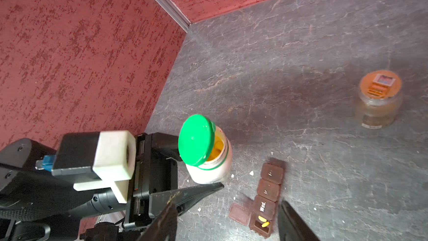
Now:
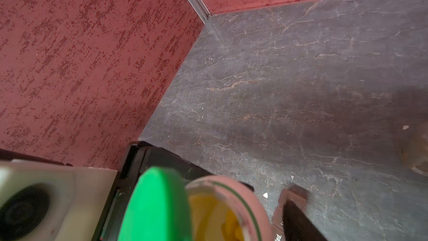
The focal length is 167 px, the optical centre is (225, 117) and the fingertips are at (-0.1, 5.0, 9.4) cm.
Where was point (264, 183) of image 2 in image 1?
[250, 163]
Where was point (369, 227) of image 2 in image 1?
[335, 181]
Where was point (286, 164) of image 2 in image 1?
[266, 143]
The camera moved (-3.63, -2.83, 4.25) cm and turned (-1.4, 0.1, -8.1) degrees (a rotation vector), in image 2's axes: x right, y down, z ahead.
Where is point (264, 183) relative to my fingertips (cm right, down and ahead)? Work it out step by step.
Same point in image 1: (250, 163)
Lens distortion: small
Corrected for the turn = (250, 163) rotated by (1.4, -0.1, 8.1) degrees = (243, 162)
Shift in x = 243 - 264 = -21 px
Pixels from centre = 243 - 225 = 18 px
Depth = (focal length * move right - pixels from centre * move ahead) / shift = (167 * (-3.63) - 18 * 4.25) / (-21) = (-606.21 - 76.5) / (-21) = -682.71 / (-21) = 32.5 cm
Right of the camera: about 7.8 cm
Down from the camera: about 12.1 cm
From the fingertips = (right, down, depth) - fingertips = (7.8, 12.1, 32.5) - (-0.1, 5.0, 9.4) = (7.9, 7.1, 23.1) cm
Between the fingers? no
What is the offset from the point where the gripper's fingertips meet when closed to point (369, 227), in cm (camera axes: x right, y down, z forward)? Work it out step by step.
Same point in image 1: (335, 181)
Lens distortion: small
Corrected for the turn = (335, 181) rotated by (1.4, -0.1, 8.1) degrees = (324, 191)
Shift in x = 324 - 369 = -45 px
Pixels from centre = 324 - 225 = 99 px
Depth = (focal length * move right - pixels from centre * move ahead) / shift = (167 * (-3.63) - 99 * 4.25) / (-45) = (-606.21 - 420.75) / (-45) = -1026.96 / (-45) = 22.8 cm
Right of the camera: about 19.8 cm
Down from the camera: about 14.1 cm
From the fingertips = (right, down, depth) - fingertips = (19.8, 14.1, 22.8) - (-0.1, 5.0, 9.4) = (19.9, 9.1, 13.4) cm
Between the fingers? no
